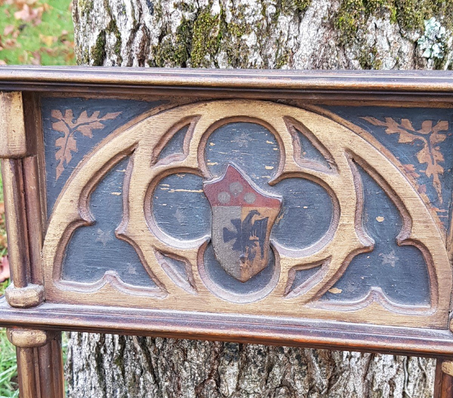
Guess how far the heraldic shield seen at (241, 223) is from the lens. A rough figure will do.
51 cm
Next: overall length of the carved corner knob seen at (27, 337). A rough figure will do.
3 cm
